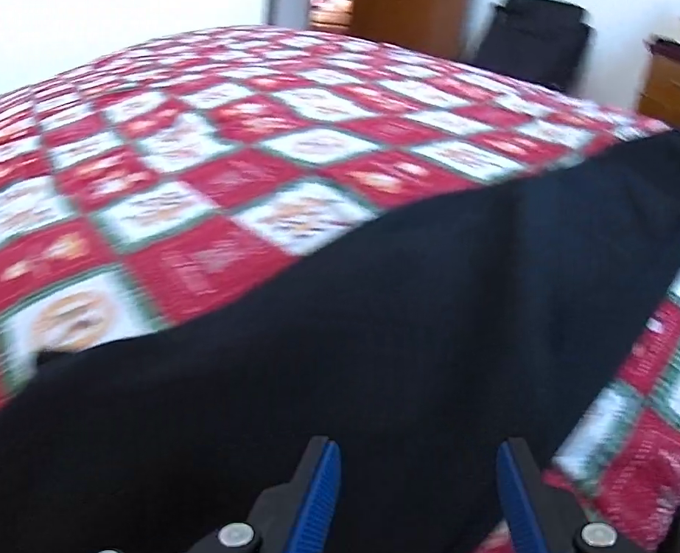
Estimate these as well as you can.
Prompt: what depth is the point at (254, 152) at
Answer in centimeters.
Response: 40.8

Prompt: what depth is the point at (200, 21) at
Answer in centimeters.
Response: 209.8

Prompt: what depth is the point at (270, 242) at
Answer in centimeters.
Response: 28.3

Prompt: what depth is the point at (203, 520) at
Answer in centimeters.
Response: 12.8

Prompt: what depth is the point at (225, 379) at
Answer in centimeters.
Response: 16.2

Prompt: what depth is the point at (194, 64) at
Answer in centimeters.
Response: 81.3

